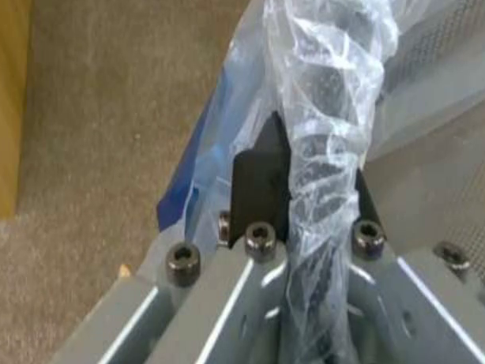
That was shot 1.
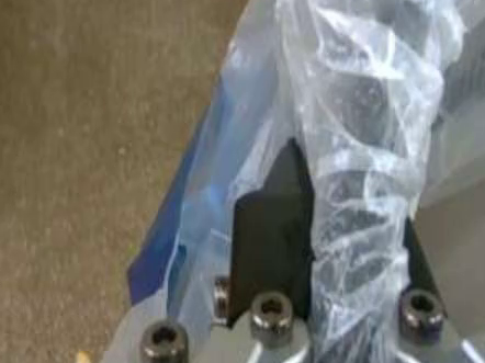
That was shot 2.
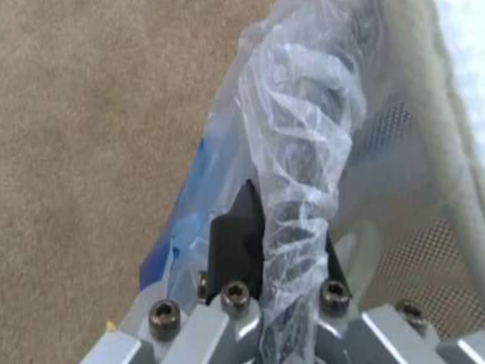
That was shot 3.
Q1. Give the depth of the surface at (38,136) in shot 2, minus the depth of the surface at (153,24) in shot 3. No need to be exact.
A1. -3 inches

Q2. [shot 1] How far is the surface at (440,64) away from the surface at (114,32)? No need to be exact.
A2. 19 inches

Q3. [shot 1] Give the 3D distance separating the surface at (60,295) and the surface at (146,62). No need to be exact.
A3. 10 inches

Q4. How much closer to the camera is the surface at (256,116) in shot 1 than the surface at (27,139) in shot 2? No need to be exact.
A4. 13 inches

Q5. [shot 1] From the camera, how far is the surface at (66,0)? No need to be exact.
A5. 22 inches

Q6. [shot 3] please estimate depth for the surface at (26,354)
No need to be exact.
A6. 13 inches

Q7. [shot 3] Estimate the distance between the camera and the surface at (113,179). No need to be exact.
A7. 17 inches

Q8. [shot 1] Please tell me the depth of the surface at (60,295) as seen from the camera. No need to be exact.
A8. 16 inches

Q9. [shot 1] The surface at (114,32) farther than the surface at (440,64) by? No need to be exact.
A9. 14 inches

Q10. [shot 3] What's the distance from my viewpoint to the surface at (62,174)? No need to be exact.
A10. 17 inches

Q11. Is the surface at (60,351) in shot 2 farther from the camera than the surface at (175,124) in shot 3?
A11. no

